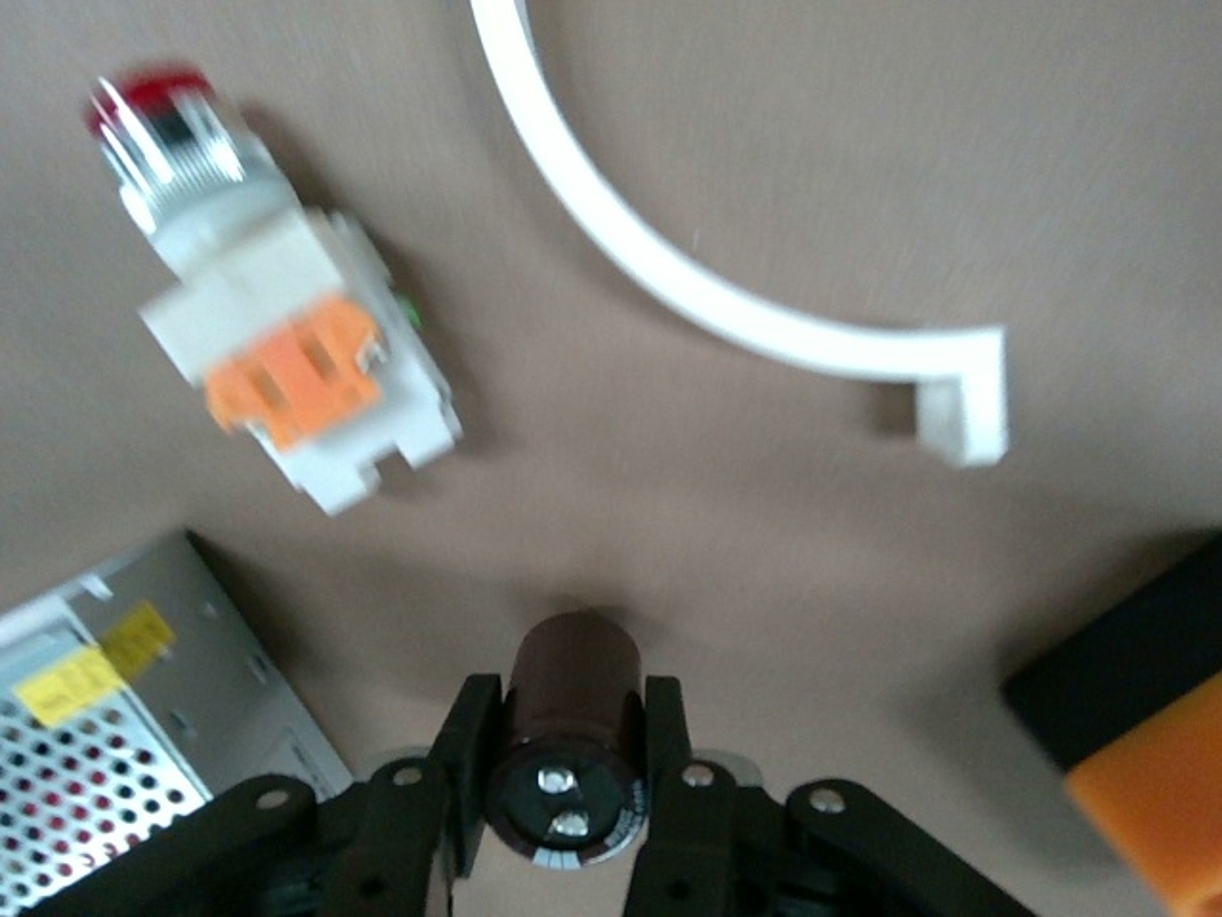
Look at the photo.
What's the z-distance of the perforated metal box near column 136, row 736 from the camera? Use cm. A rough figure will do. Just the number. 14
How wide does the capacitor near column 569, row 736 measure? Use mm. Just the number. 26
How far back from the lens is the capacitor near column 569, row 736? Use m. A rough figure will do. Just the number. 0.13
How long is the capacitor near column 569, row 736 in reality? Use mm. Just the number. 52
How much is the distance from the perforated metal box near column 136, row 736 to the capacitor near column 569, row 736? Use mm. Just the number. 87
